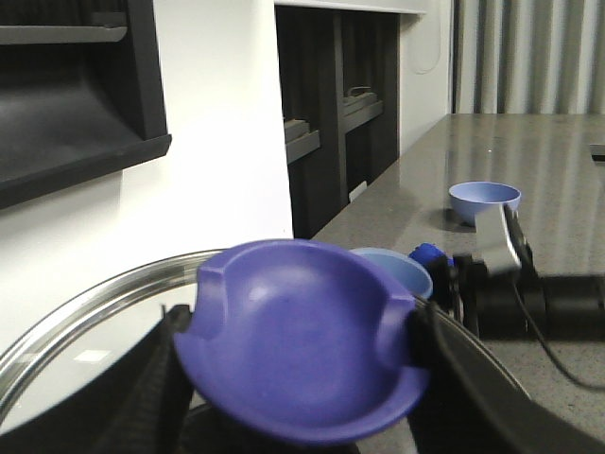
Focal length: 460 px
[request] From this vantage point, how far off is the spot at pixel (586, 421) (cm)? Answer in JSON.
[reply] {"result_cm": 7.1}
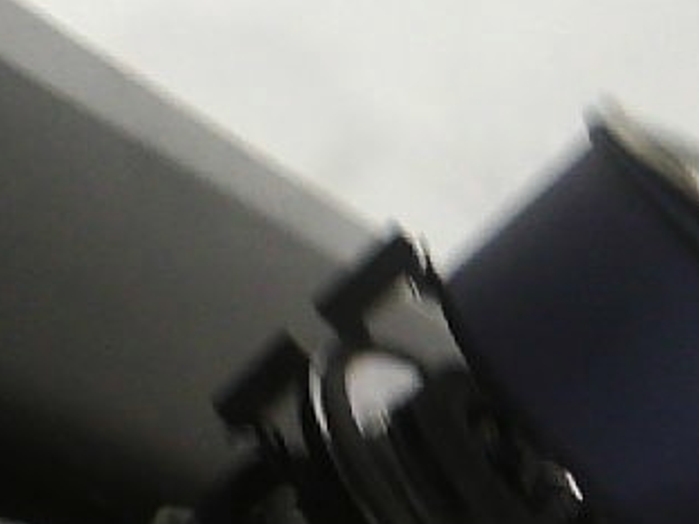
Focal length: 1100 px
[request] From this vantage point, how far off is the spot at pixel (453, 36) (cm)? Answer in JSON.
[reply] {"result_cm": 62.7}
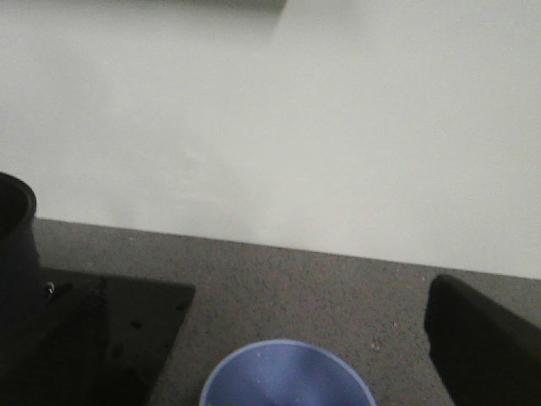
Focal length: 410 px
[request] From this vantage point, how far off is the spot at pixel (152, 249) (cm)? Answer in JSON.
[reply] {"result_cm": 50.1}
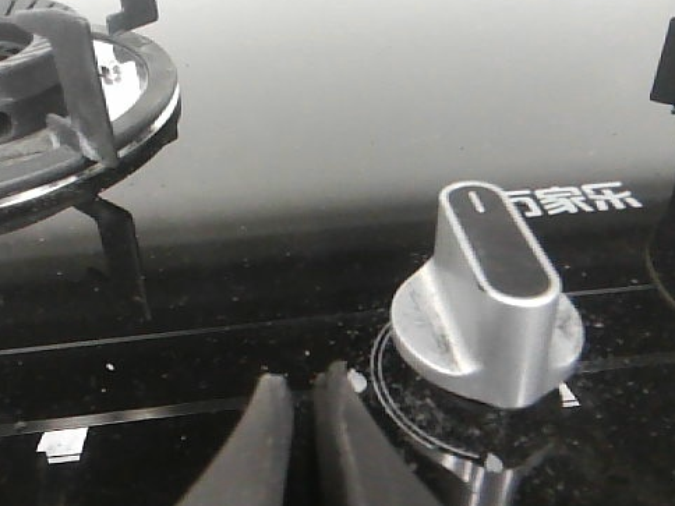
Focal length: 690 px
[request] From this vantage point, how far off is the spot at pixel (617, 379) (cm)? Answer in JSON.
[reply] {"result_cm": 17.4}
